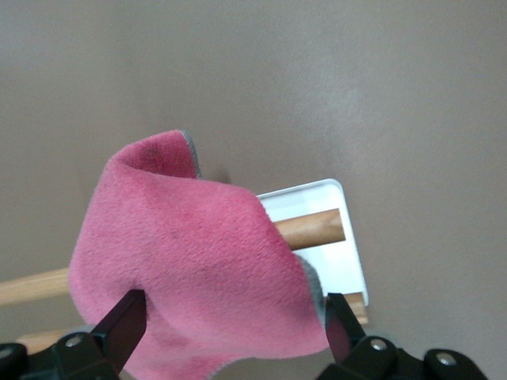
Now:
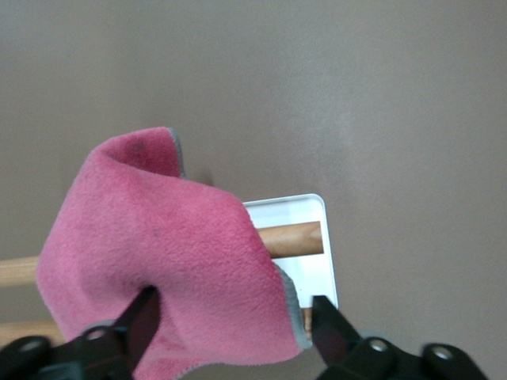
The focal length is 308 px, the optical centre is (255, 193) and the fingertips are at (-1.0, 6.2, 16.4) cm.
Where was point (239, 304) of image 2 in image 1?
[263, 299]
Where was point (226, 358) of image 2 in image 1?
[257, 352]
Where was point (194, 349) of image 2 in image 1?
[224, 346]
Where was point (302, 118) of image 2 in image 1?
[308, 101]
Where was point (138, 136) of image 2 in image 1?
[152, 141]
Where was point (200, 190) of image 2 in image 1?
[214, 189]
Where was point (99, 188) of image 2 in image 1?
[118, 196]
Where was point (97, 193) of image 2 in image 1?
[116, 201]
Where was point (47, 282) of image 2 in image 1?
[78, 289]
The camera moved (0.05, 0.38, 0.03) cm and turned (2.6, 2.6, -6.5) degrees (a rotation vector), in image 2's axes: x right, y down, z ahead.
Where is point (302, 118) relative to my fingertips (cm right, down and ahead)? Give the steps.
Match in image 1: (308, 101)
Lens distortion: small
Without the rotation = (308, 101) rotated by (-2.6, -2.6, 6.5) degrees = (302, 122)
Parallax in y = 122 - 118 = 4 px, too small to triangulate
Estimated depth ≈ 27.2 cm
Right of the camera = (x - centre x) * depth / focal length = (302 - 255) * 27.2 / 308 = 4.2 cm
Down from the camera = (y - centre y) * depth / focal length = (118 - 193) * 27.2 / 308 = -6.6 cm
Offset = (right, down, depth) - fingertips = (4.2, -6.6, 27.2) - (-1.0, 6.2, 16.4) = (5.2, -12.8, 10.8) cm
Is that point where the fingertips would close? no
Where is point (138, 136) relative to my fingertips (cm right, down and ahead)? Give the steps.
Match in image 1: (152, 141)
Lens distortion: small
Without the rotation = (152, 141) rotated by (-2.6, -2.6, 6.5) degrees = (143, 142)
Parallax in y = 142 - 136 = 6 px, too small to triangulate
Estimated depth ≈ 19.0 cm
Right of the camera = (x - centre x) * depth / focal length = (138 - 255) * 19.0 / 308 = -7.2 cm
Down from the camera = (y - centre y) * depth / focal length = (136 - 193) * 19.0 / 308 = -3.5 cm
Offset = (right, down, depth) - fingertips = (-7.2, -3.5, 19.0) - (-1.0, 6.2, 16.4) = (-6.2, -9.7, 2.6) cm
Is that point where the fingertips would close? no
